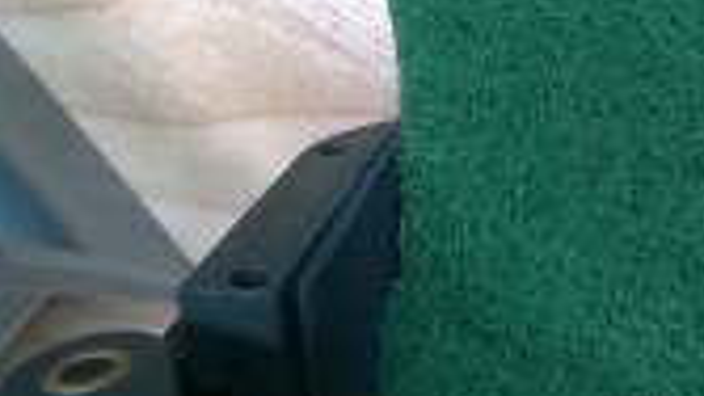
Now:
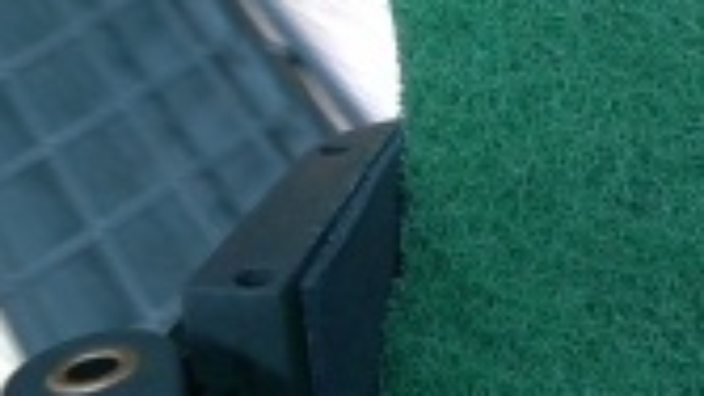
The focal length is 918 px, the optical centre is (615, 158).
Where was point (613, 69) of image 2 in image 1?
moved
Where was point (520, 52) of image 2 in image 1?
moved
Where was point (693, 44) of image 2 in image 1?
moved
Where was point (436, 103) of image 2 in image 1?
moved
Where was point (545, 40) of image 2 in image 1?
moved
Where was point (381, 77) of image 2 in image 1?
out of view
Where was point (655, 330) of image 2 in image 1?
moved
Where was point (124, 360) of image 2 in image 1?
on the gripper
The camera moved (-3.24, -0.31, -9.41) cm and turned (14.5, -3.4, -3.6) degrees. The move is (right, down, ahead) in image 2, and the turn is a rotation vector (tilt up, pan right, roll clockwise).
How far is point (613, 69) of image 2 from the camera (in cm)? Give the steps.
Same point in image 1: it moved, so can't triangulate
Estimated depth ≈ 8.4 cm
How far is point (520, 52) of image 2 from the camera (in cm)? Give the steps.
Same point in image 1: it moved, so can't triangulate
Estimated depth ≈ 8.5 cm
